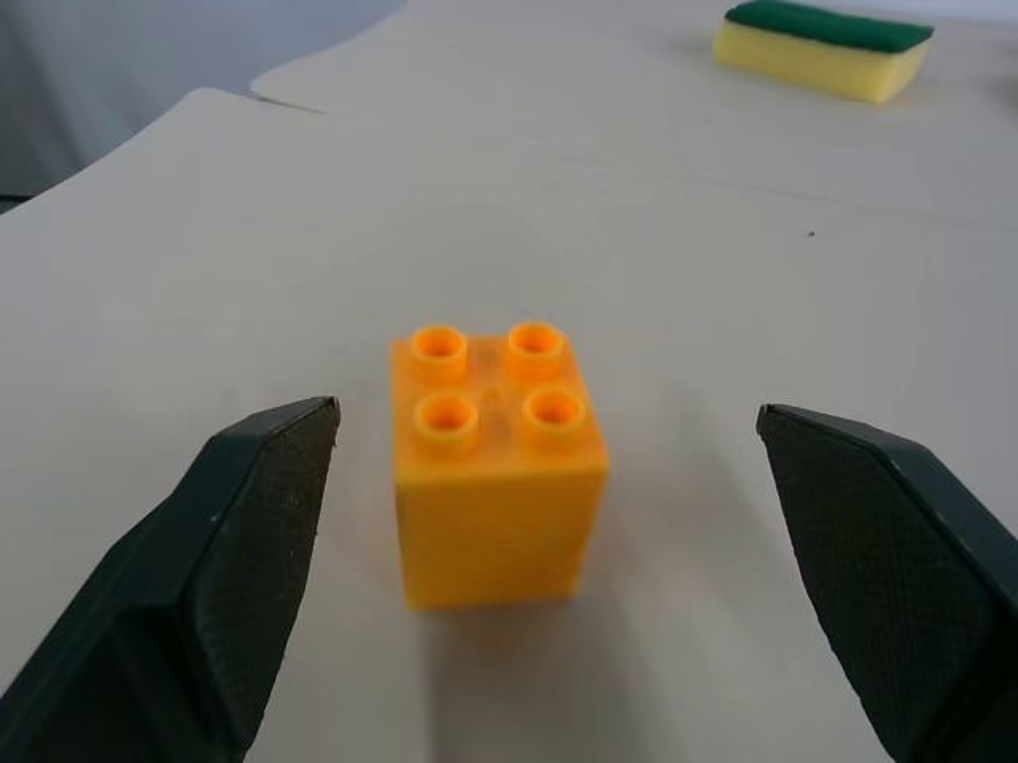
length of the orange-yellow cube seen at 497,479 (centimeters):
4.9
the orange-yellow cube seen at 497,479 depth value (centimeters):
9.4
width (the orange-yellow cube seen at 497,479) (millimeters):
32
